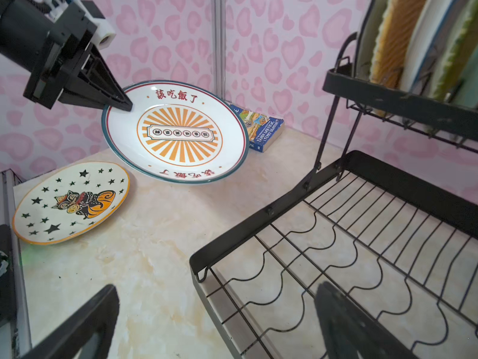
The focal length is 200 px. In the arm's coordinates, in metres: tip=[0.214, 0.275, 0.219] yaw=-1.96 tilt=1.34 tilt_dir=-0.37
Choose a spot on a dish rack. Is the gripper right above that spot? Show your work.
Dish rack: pixel (363, 267)
Going straight down, the gripper lands: below the image
Gap right in the image ~ 0.221 m
Gap up in the image ~ 0.117 m
Image right, in the arm's axes = (cos(yaw), sin(yaw)) = (cos(-1.96), sin(-1.96)) = (-0.379, -0.925)
Image up, in the arm's axes = (-sin(yaw), cos(yaw)) = (0.925, -0.379)
Move = gap right * image right + gap up * image up = 0.221 * (-0.379, -0.925) + 0.117 * (0.925, -0.379) = (0.024, -0.249) m
Target = tip + move = (0.214, 0.275) + (0.024, -0.249) = (0.238, 0.026) m
Distance to move = sqrt(0.024**2 + (-0.249)**2) = 0.250 m
Lined up (within 0.02 m)? 0.250 >= 0.02, so no
